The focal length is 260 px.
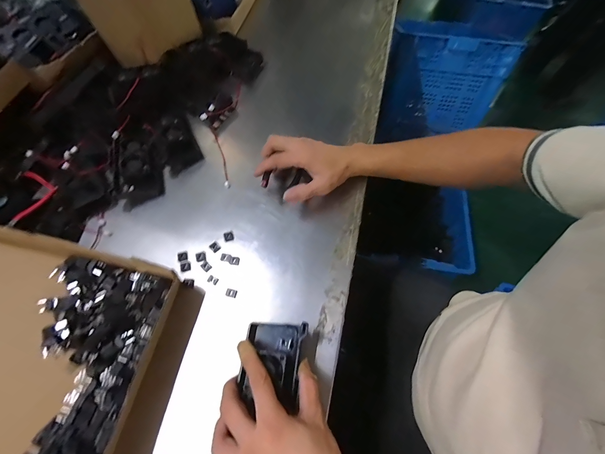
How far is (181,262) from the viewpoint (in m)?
0.375

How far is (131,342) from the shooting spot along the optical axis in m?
0.306

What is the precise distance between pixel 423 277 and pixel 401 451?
1.690 ft

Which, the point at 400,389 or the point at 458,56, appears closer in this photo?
the point at 400,389

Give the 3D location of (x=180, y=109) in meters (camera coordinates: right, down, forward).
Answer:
(-0.228, -0.219, 0.493)

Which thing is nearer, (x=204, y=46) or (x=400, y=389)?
(x=400, y=389)

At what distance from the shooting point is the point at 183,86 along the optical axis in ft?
1.601

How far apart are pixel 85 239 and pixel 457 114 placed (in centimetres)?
123.9

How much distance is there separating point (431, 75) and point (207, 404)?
1.159 meters

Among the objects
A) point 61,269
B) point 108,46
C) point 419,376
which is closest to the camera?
point 61,269

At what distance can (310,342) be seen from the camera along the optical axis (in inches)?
12.97

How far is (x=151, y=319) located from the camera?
1.040 feet

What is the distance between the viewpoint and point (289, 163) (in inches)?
14.46

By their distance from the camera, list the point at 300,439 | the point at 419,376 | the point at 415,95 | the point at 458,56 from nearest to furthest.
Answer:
the point at 300,439 → the point at 419,376 → the point at 458,56 → the point at 415,95

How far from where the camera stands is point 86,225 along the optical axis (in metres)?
0.413

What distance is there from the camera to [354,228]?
38.8cm

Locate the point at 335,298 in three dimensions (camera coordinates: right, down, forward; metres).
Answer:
(0.043, 0.094, 0.348)

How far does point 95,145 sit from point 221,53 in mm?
291

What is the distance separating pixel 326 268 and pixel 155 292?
0.223 m

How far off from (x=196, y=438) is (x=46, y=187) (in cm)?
44.2

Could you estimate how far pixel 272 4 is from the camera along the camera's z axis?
2.911 ft

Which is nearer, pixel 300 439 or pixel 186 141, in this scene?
pixel 300 439

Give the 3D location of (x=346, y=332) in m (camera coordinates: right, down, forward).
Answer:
(0.090, 0.217, 0.545)
